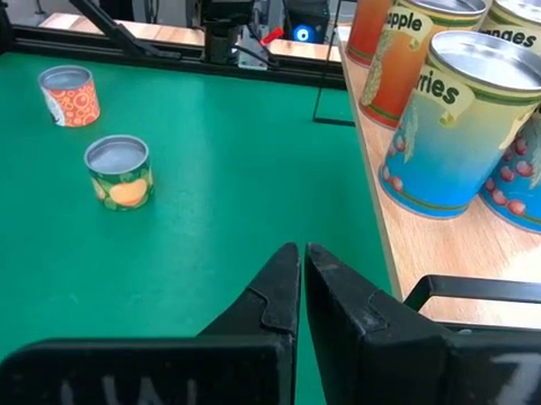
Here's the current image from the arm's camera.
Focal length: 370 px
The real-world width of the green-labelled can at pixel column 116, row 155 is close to 59 mm.
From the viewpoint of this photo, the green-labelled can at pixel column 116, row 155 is 393 mm away.
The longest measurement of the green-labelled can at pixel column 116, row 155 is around 83 mm.
